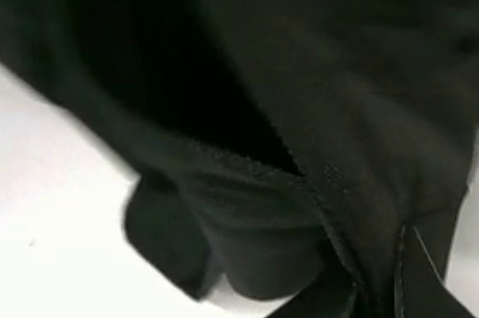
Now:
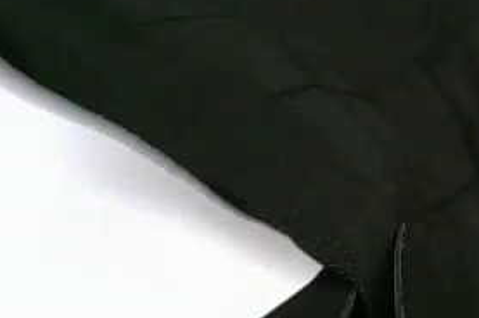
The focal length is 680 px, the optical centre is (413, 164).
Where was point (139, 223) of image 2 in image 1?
out of view
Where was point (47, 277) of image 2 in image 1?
out of view
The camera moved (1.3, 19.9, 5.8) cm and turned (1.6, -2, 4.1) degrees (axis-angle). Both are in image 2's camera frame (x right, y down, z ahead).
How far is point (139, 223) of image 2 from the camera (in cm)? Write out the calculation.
Match in image 1: out of view, so can't triangulate
Depth ~ 36.3 cm
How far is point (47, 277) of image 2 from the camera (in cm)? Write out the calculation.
Match in image 1: out of view, so can't triangulate
Depth ~ 37.5 cm
